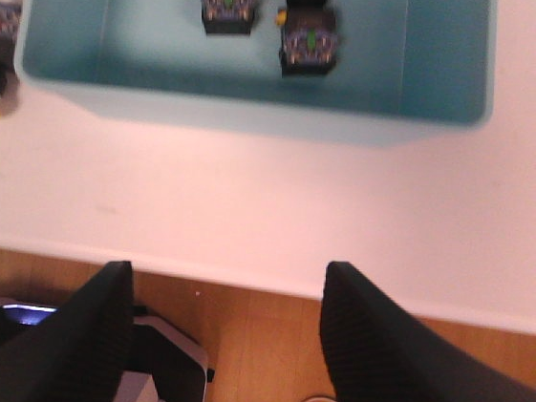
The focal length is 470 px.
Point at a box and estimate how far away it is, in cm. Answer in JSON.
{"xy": [112, 32], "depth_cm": 34.6}
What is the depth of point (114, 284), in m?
0.098
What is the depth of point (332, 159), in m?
0.346
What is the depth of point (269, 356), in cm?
113.0
